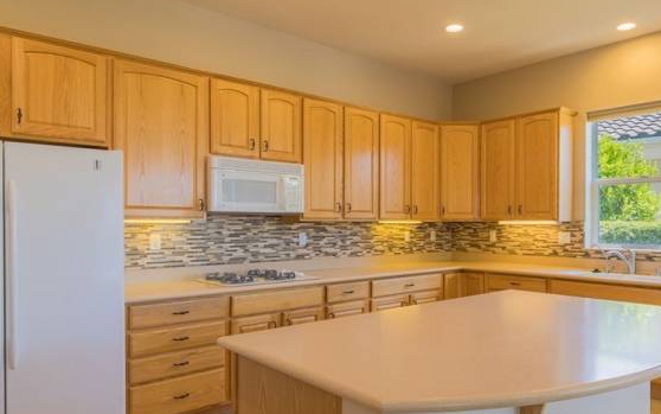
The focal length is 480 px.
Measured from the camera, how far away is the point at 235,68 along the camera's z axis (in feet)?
12.5

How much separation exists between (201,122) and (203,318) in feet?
4.22

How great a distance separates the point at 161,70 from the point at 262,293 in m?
1.56

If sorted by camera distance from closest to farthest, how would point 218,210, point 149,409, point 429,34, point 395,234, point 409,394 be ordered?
point 409,394
point 149,409
point 218,210
point 429,34
point 395,234

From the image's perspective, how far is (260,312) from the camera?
320cm

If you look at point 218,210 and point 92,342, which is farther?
point 218,210

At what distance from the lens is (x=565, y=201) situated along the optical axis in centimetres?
416

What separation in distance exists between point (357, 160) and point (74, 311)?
2.43 m

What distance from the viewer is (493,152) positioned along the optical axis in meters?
4.62

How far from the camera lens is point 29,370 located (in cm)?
238

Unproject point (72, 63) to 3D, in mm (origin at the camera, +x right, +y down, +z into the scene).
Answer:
(-1398, -779, 2791)

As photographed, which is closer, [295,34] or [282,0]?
[282,0]

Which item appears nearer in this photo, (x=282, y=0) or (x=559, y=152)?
(x=282, y=0)

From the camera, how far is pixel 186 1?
3.55 metres

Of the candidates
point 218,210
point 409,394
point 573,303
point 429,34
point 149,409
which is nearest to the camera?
point 409,394

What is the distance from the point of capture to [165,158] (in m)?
3.14

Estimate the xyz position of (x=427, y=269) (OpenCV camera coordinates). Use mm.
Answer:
(867, 561, 4167)

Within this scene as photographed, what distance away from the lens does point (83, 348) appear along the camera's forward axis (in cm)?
251

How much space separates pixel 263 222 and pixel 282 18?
1.58m

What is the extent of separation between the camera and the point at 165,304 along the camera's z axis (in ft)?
9.32

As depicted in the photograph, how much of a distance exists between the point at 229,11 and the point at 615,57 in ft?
10.5

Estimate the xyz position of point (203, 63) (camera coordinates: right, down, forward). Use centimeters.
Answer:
(-92, -104, 365)

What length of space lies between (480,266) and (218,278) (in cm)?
249
